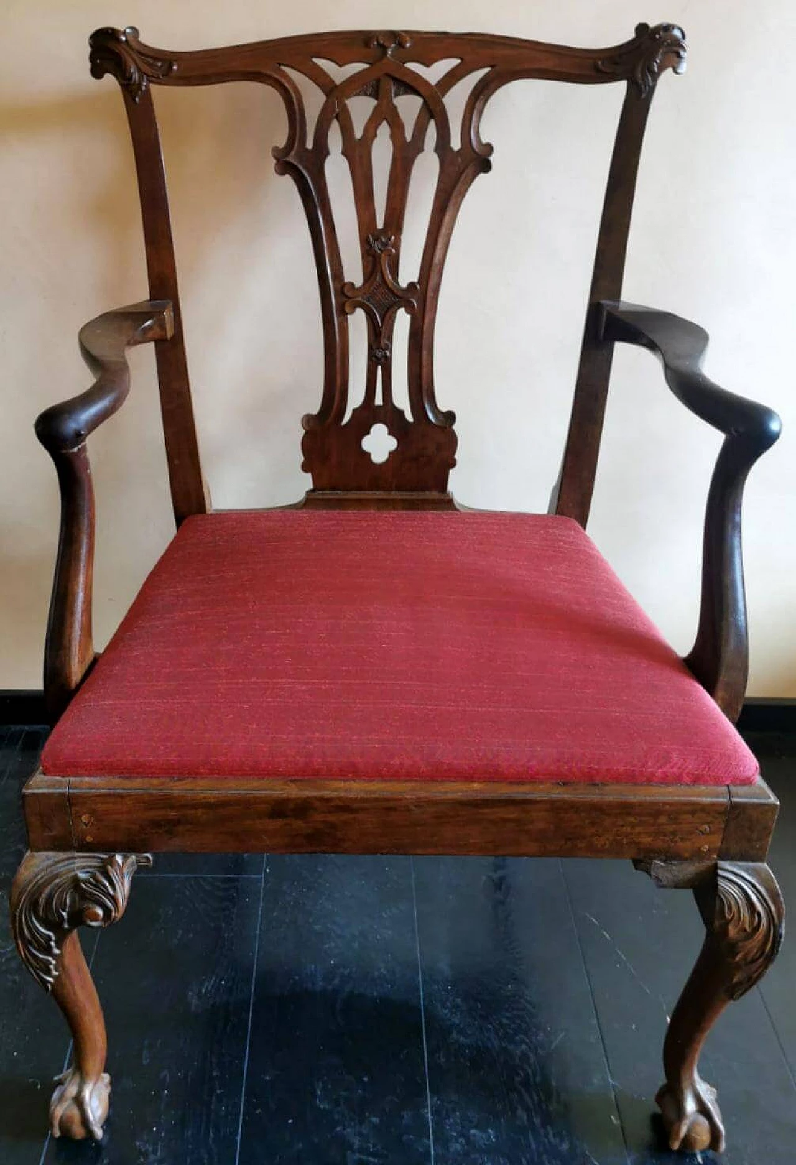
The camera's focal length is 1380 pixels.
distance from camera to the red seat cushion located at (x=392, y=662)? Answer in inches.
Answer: 47.8 in.
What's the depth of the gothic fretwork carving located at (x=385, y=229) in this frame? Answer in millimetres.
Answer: 1445 mm.
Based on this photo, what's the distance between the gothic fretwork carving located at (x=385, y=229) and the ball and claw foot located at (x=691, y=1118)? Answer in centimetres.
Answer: 94.5 cm.
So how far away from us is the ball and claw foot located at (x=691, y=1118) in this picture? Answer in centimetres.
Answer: 134.5 cm.
